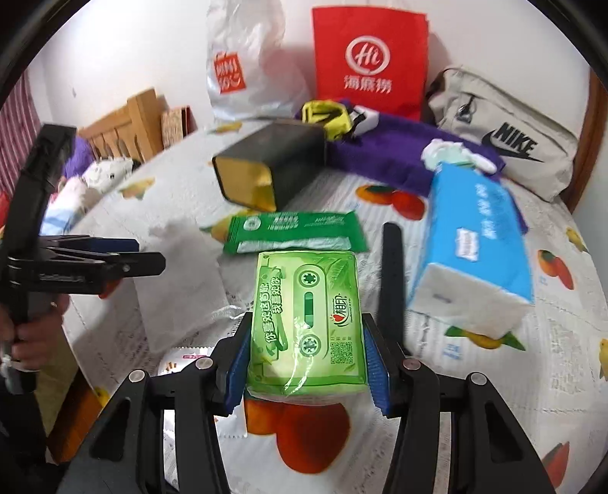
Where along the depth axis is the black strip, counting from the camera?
about 0.183 metres
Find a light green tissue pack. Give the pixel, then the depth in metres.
(307, 319), 0.102 metres
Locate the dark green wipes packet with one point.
(295, 233)
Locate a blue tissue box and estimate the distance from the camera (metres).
(475, 250), 0.121 metres
